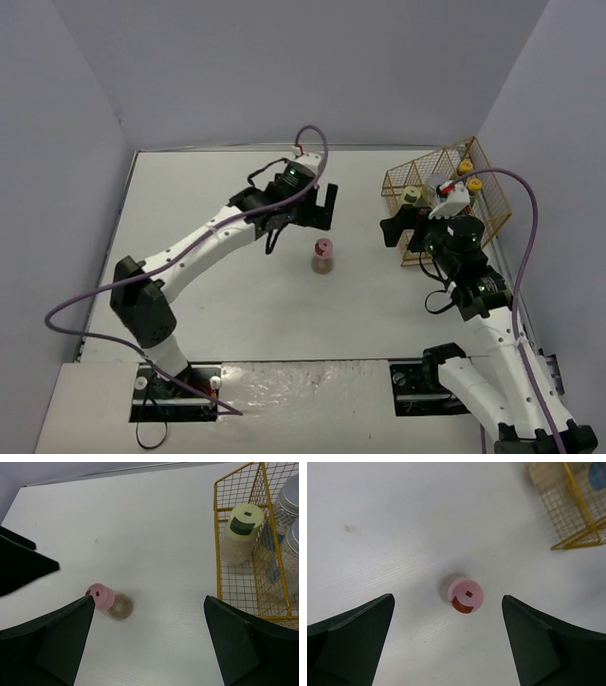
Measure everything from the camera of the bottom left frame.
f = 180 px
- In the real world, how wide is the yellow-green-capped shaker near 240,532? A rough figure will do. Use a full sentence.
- The real width of the yellow-green-capped shaker near 240,532 is roughly 2 in.
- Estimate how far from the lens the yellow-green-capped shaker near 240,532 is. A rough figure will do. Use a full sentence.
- Measured from the camera, the yellow-green-capped shaker near 240,532 is 11 in away.
